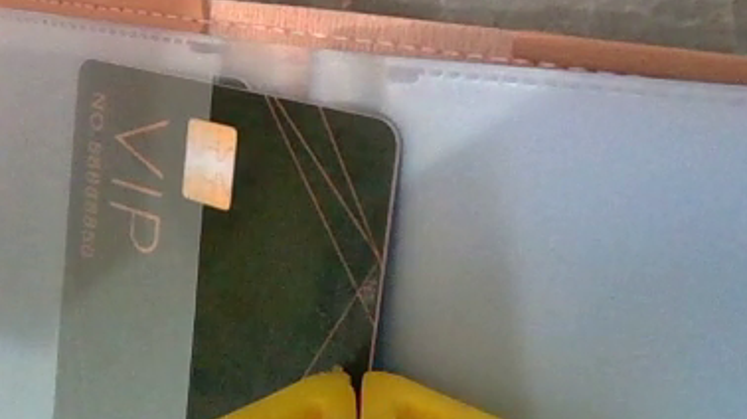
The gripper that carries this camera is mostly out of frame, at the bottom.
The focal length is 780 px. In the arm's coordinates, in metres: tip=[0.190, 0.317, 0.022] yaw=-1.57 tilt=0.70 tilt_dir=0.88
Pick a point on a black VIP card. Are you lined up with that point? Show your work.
Black VIP card: at (297, 251)
Going straight down, the gripper lands at: (383, 404)
Error right in the image ≈ -0.010 m
Error up in the image ≈ 0.019 m
Image right, in the arm's axes = (cos(yaw), sin(yaw)) = (cos(-1.57), sin(-1.57)) = (0.001, -1.000)
Image up, in the arm's axes = (-sin(yaw), cos(yaw)) = (1.000, 0.001)
Move = error right × image right + error up × image up = -0.010 × (0.001, -1.000) + 0.019 × (1.000, 0.001) = (0.019, 0.010) m
Target = tip + move = (0.190, 0.317) + (0.019, 0.010) = (0.209, 0.327) m
Length of the move = √(0.019² + 0.010²) = 0.021 m
Lined up (within 0.02 m)? 0.021 ≥ 0.02, so no
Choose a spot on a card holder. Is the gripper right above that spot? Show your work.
Card holder: at (317, 26)
Going straight down, the gripper lands at: (383, 404)
Error right in the image ≈ -0.009 m
Error up in the image ≈ 0.048 m
Image right, in the arm's axes = (cos(yaw), sin(yaw)) = (cos(-1.57), sin(-1.57)) = (0.001, -1.000)
Image up, in the arm's axes = (-sin(yaw), cos(yaw)) = (1.000, 0.001)
Move = error right × image right + error up × image up = -0.009 × (0.001, -1.000) + 0.048 × (1.000, 0.001) = (0.048, 0.009) m
Target = tip + move = (0.190, 0.317) + (0.048, 0.009) = (0.238, 0.326) m
Length of the move = √(0.048² + 0.009²) = 0.049 m
Lined up (within 0.02 m)? 0.049 ≥ 0.02, so no
